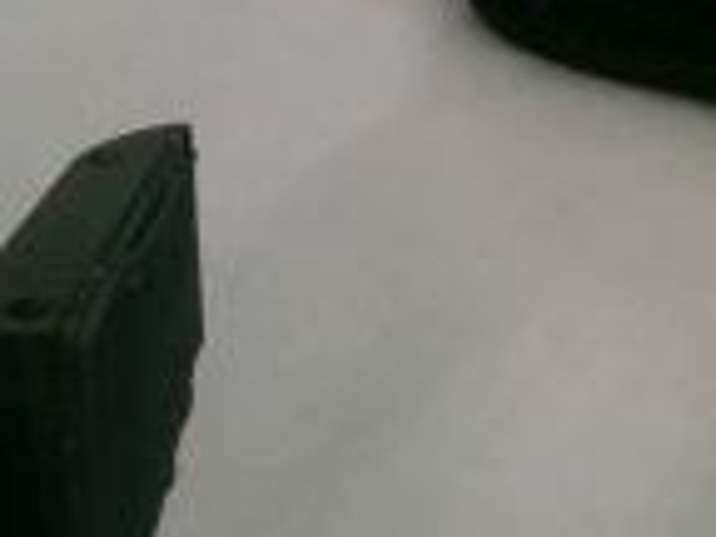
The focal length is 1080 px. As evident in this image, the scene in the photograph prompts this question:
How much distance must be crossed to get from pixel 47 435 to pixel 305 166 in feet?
0.377

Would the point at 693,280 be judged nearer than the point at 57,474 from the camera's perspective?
No

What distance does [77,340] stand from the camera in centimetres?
7.0

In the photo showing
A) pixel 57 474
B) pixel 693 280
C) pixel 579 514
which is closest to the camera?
pixel 57 474

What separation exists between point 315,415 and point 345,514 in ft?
0.049

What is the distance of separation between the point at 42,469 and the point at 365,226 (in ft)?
0.364

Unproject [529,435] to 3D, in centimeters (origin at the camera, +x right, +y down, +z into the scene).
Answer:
(2.6, 2.5, 16.8)

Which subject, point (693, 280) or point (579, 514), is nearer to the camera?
point (579, 514)

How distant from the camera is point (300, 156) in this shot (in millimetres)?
183

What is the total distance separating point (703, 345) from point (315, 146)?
0.073 meters

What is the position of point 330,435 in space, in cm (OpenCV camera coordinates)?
(-0.4, 2.4, 16.3)

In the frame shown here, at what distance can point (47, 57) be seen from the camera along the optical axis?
0.185 meters

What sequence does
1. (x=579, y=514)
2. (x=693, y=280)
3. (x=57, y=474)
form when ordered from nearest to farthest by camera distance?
(x=57, y=474)
(x=579, y=514)
(x=693, y=280)

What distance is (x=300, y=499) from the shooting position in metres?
0.158

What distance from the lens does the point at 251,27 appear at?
19.3cm

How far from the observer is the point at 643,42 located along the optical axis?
0.630 feet

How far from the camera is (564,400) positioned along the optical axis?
0.561ft

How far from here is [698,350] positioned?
0.178 m

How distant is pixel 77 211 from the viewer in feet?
0.280

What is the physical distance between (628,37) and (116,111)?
9.2 cm

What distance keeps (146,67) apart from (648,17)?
8.9 cm

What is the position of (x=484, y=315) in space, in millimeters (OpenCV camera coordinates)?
(20, 7, 176)
